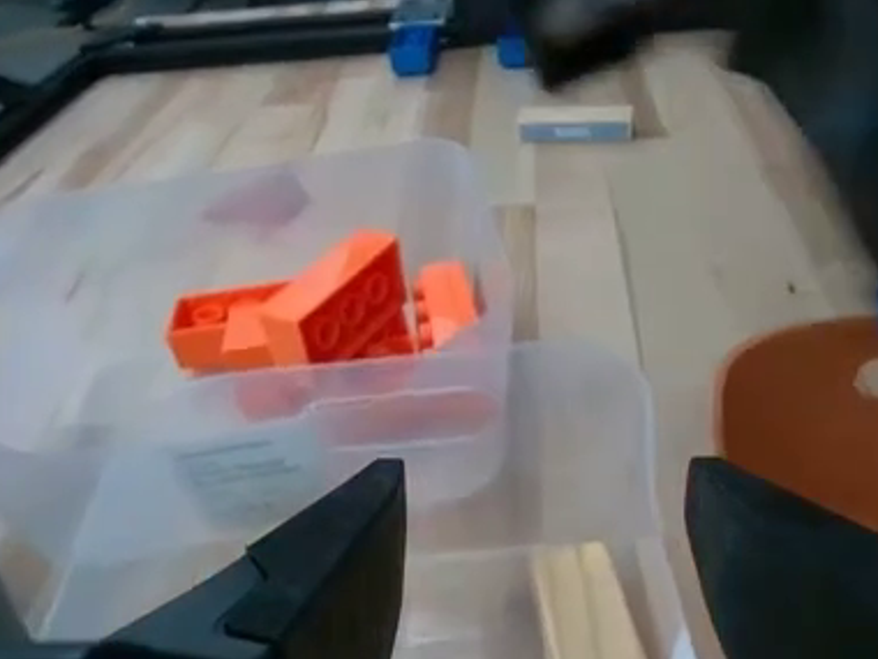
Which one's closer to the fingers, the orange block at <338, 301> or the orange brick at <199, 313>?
orange block
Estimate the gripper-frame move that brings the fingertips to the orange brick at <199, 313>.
left by 133 mm, down by 36 mm, forward by 222 mm
